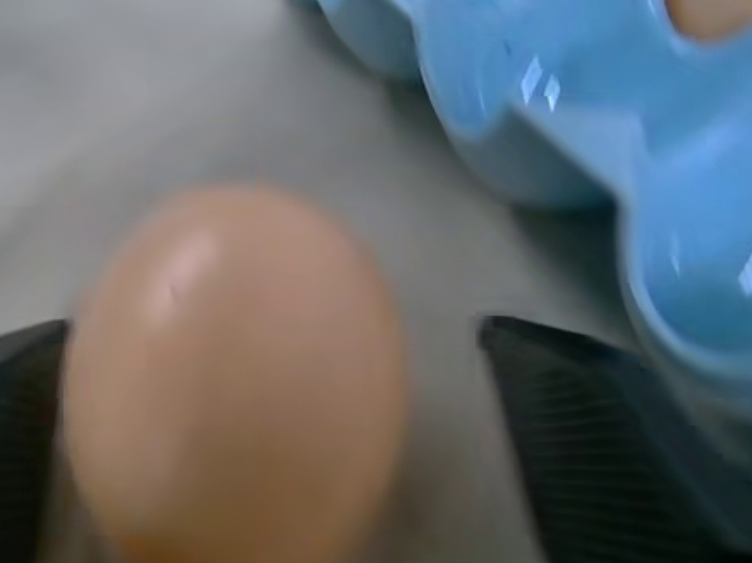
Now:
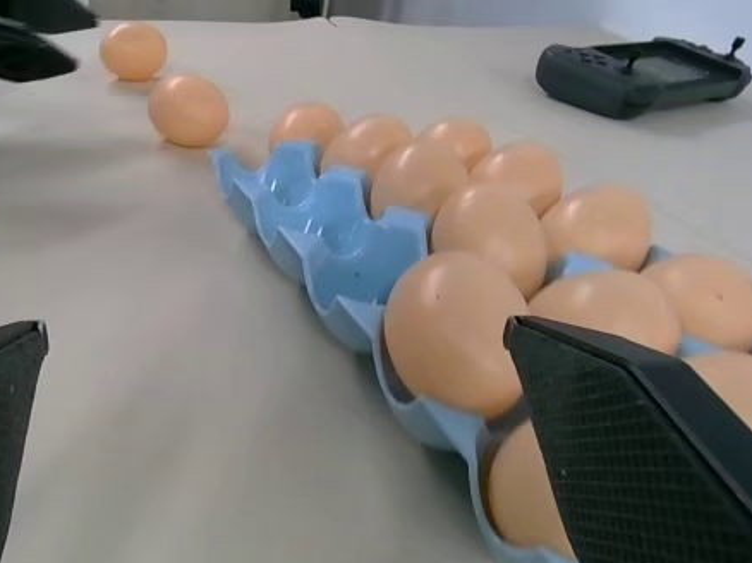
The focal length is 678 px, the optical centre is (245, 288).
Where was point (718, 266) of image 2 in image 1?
out of view
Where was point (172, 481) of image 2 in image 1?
hidden
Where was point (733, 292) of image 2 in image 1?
out of view
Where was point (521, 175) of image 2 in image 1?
out of view
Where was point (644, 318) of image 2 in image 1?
out of view
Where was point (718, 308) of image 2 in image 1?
out of view
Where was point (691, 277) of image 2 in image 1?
out of view
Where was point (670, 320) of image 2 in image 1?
out of view
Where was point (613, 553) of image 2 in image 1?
on the gripper
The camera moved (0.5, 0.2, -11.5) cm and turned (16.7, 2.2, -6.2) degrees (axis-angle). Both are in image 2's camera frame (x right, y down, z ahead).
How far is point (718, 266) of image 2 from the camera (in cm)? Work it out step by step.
Match in image 1: out of view, so can't triangulate
Depth by eye ≈ 22.7 cm
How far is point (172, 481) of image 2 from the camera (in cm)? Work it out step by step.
Match in image 1: hidden, so can't triangulate
Depth by eye ≈ 19.3 cm
